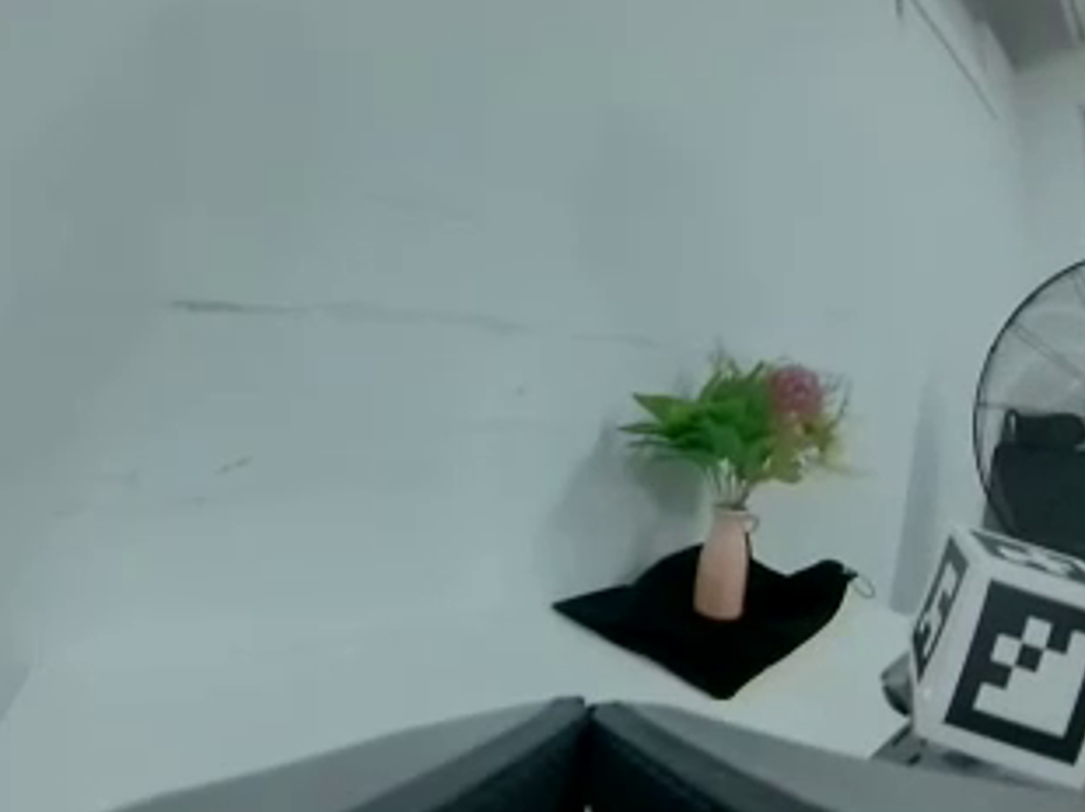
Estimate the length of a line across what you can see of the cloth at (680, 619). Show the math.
True span ≈ 29.7 cm
Endpoints: (554, 607), (812, 633)
Span in pixels = √((812 − 554)² + (633 − 607)²) = 259 px
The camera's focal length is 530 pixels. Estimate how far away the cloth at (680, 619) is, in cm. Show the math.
Distance from the camera = focal length × true span / span in pixels = 530 × 29.7 / 259 = 60.8 cm
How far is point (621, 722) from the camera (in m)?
0.095
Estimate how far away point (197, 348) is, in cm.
36.8
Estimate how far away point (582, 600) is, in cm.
60.8
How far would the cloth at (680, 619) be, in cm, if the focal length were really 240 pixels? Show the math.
Distance from the camera = focal length × true span / span in pixels = 240 × 29.7 / 259 = 27.5 cm
